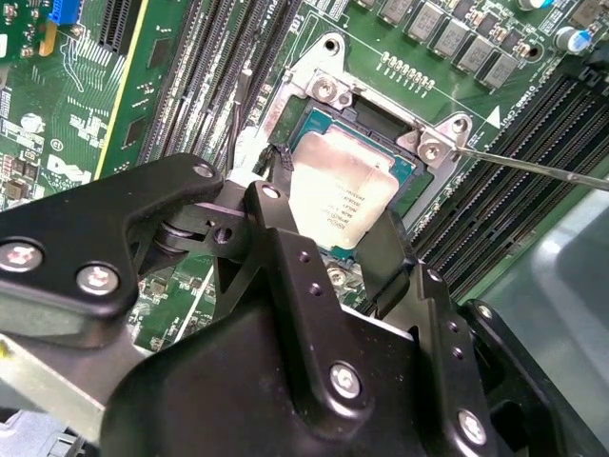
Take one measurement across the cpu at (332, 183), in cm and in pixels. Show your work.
Real span ≈ 4.2 cm
Edges: (293, 164), (385, 209)
Apparent span = √((385 - 293)² + (209 - 164)²) = 102 px
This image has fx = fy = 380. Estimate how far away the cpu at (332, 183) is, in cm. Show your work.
Depth = focal length · real span / apparent span = 380 · 4.2 / 102 = 15.6 cm
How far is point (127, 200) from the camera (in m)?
0.09
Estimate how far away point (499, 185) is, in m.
0.15
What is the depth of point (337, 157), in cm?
14.5
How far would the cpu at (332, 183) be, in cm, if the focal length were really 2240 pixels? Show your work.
Depth = focal length · real span / apparent span = 2240 · 4.2 / 102 = 92.2 cm
